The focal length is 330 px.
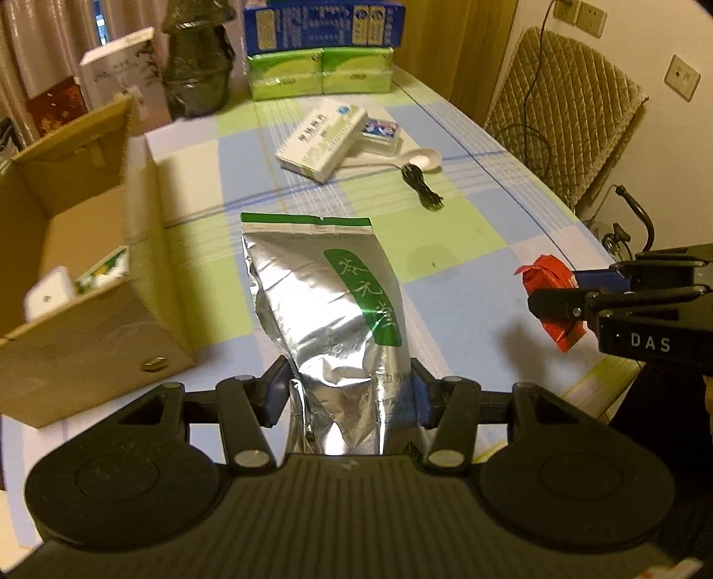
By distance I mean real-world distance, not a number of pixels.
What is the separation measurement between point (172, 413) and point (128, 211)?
177mm

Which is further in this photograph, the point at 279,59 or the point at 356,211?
the point at 279,59

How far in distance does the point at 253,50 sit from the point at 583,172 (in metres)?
0.821

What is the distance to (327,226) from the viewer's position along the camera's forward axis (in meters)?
0.172

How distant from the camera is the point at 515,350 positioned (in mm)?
283

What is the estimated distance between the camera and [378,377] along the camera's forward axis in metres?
0.124

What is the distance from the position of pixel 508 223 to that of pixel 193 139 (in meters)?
0.488

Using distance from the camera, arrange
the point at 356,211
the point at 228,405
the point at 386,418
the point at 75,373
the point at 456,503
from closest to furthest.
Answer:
1. the point at 456,503
2. the point at 228,405
3. the point at 386,418
4. the point at 75,373
5. the point at 356,211

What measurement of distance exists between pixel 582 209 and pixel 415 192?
67.5 centimetres

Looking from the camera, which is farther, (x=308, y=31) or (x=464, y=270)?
(x=308, y=31)

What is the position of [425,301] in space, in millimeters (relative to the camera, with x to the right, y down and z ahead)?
(71, 17, 311)

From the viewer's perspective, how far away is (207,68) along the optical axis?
1.409 ft

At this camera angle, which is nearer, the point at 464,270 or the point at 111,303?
the point at 111,303

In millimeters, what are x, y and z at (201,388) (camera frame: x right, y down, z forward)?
(-125, 87, 249)

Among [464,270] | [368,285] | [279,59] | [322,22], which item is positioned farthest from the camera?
[279,59]

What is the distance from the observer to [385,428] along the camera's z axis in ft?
0.383

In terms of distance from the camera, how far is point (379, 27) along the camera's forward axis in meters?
0.459

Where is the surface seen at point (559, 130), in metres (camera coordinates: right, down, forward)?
(0.573, -0.420, 0.709)

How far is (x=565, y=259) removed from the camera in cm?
35.5

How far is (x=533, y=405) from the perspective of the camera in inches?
3.08

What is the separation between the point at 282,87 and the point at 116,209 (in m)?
0.356

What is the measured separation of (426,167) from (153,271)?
36.0 cm

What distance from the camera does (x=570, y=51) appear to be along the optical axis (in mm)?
569
